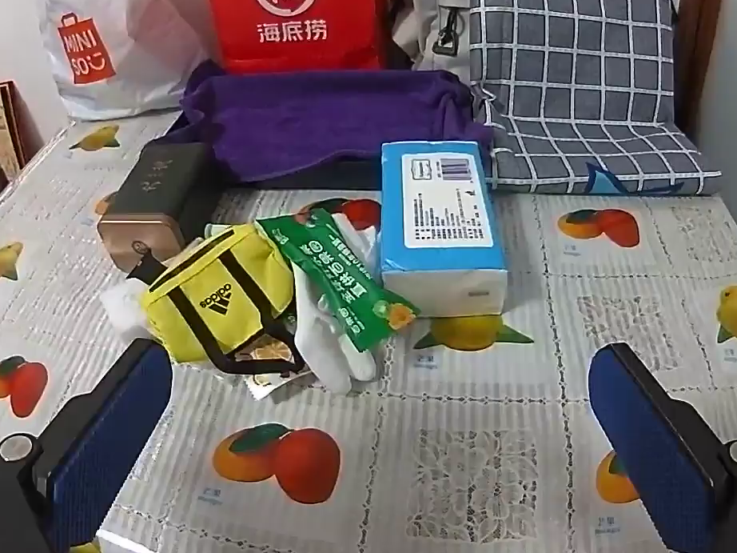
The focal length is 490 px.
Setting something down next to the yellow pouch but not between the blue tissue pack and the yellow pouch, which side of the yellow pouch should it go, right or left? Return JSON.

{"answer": "left"}

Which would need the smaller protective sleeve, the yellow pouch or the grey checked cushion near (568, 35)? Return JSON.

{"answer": "the yellow pouch"}

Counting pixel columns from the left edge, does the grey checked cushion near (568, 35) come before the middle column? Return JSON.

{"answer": "no"}

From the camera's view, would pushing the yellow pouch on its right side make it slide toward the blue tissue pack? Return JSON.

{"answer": "no"}

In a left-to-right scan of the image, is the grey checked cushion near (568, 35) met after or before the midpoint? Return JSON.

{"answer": "after"}

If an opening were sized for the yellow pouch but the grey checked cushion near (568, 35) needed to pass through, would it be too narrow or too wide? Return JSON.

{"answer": "too narrow"}

